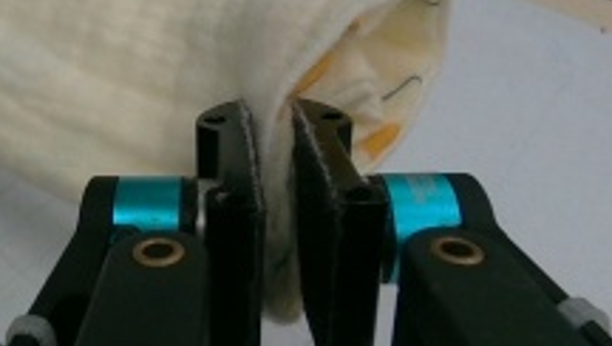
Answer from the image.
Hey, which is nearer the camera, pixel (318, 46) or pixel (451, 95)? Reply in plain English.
For pixel (318, 46) versus pixel (451, 95), closer to the camera is pixel (318, 46).
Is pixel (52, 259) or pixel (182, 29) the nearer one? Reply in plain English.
Between pixel (52, 259) and pixel (182, 29), the one that comes first in depth is pixel (182, 29).
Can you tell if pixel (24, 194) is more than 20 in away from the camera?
No
